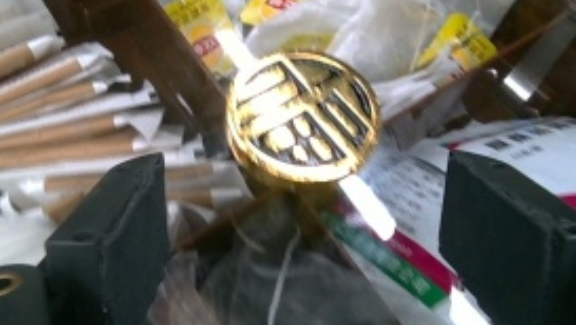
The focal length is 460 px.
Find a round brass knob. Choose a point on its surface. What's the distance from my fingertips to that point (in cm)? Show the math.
Where the fingertips would meet: pixel (303, 184), depth ≈ 11.2 cm
Round brass knob: pixel (302, 117), depth ≈ 9.6 cm
Ahead = object depth - fingertip depth = 9.6 - 11.2 = -1.6 cm
Right of the fingertips ≈ -0.1 cm
Down from the fingertips ≈ -1.5 cm
Distance = √(ahead² + right² + down²) = √((-1.6)² + (-0.1)² + (-1.5)²) = 2.2 cm
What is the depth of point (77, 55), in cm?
15.9
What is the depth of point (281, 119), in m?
0.096
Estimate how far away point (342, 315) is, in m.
0.104
